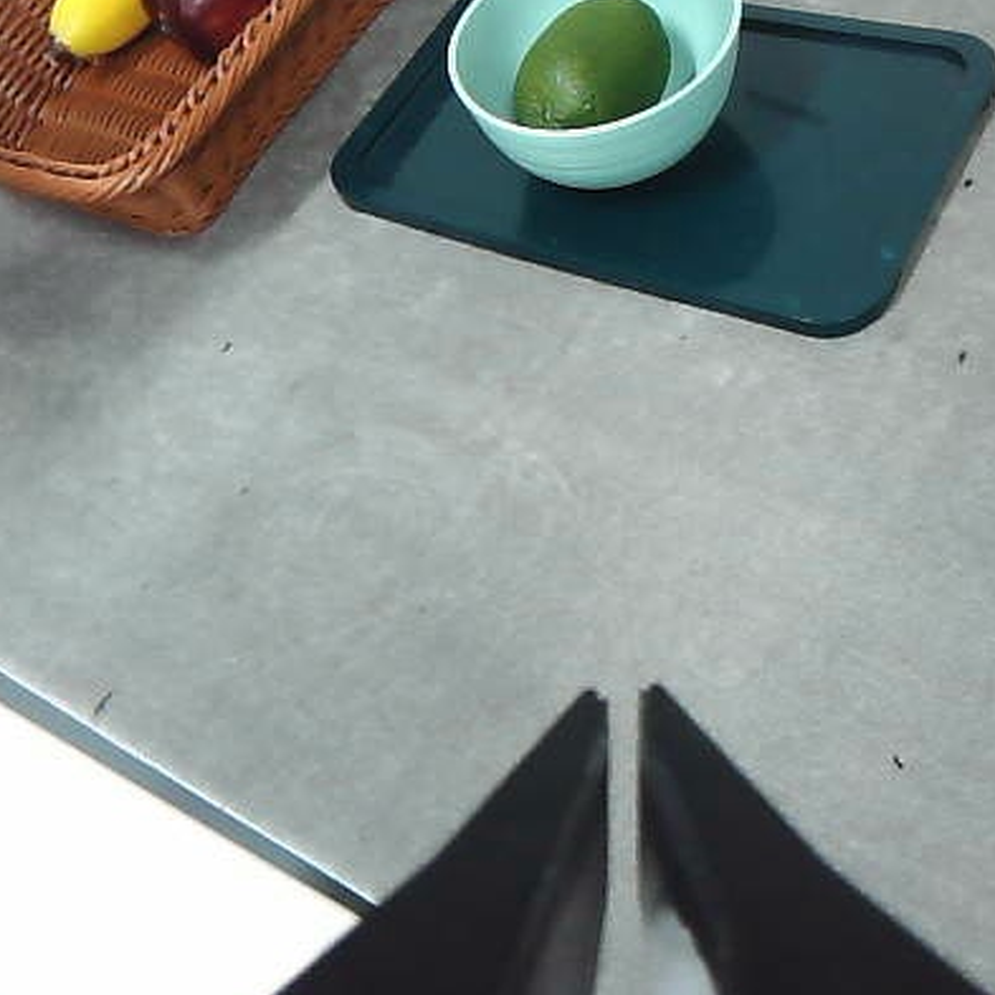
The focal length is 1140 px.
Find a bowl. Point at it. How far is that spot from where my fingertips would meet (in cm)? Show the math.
Where the fingertips would meet: pixel (626, 726), depth ~ 12.3 cm
Bowl: pixel (626, 150), depth ~ 43.5 cm
Ahead = object depth - fingertip depth = 43.5 - 12.3 = 31.2 cm
Right of the fingertips ~ 0.2 cm
Down from the fingertips ~ -14.5 cm
Distance = sqrt(ahead**2 + right**2 + down**2) = sqrt(31.2**2 + 0.2**2 + (-14.5)**2) = 34.4 cm
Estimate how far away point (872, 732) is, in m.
0.34
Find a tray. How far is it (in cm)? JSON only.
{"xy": [851, 203], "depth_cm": 45.4}
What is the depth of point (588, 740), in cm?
10.8
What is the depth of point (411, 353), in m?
0.47
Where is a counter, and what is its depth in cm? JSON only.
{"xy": [548, 507], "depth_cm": 41.2}
